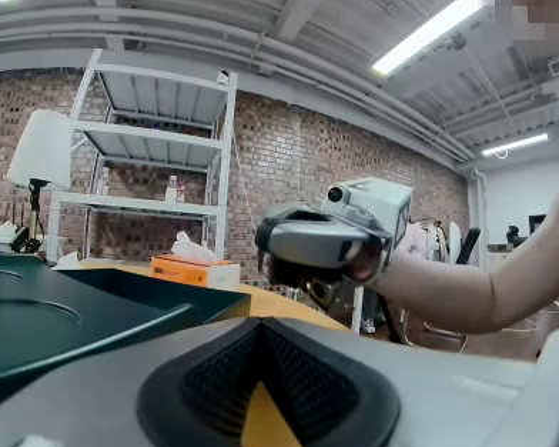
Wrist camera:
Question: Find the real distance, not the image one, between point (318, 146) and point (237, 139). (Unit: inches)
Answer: 36.3

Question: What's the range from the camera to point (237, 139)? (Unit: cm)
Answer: 186.5

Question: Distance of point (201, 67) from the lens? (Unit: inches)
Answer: 66.4

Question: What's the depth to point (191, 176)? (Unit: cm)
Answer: 162.2

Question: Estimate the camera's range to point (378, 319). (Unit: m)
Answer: 2.260

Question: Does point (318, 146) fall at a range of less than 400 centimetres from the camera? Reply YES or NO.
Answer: YES

